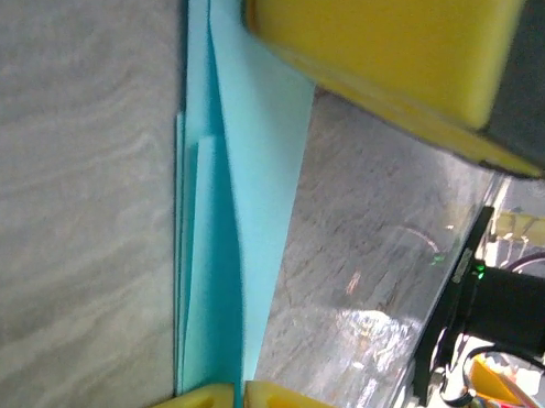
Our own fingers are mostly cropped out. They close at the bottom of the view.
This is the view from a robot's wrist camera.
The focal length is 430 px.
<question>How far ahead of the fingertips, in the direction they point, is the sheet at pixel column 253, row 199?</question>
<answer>1.6 cm.</answer>
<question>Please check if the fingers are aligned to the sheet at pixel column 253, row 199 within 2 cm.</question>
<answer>Nope.</answer>
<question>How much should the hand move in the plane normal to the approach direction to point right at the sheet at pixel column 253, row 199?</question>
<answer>Right by 0.3 cm / up by 4.1 cm.</answer>
